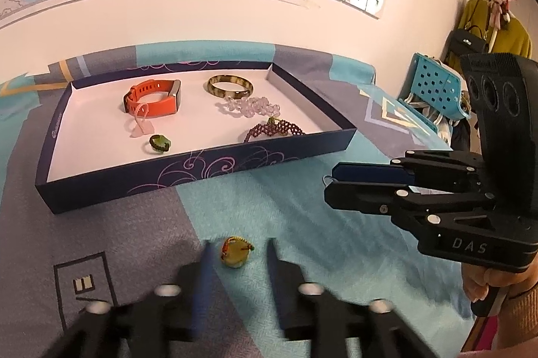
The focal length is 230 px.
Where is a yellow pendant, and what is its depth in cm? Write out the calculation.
Position in the image: (235, 252)
Endpoints: (226, 266), (243, 238)
Apparent span = sqrt((243 - 226)^2 + (266 - 238)^2) = 33 px
Real span: about 2.0 cm
Depth = focal length * real span / apparent span = 230 * 2.0 / 33 = 13.9 cm
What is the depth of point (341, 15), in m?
0.390
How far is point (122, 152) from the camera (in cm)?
18.5
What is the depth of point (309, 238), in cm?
16.0
